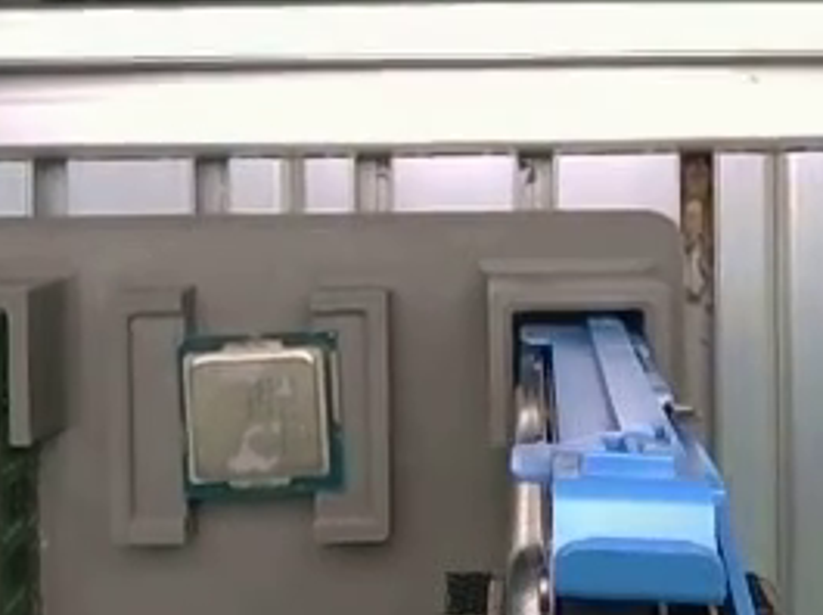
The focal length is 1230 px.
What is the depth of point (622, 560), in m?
0.127
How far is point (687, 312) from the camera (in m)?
0.310
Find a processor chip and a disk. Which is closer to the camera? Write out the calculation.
Processor chip: at (256, 414), depth ~ 28.3 cm
Disk: at (632, 613), depth ~ 12.7 cm
Depths: 12.7 < 28.3
Closer: disk
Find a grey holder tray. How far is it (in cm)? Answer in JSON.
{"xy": [423, 274], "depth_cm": 29.7}
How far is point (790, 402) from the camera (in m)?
0.307
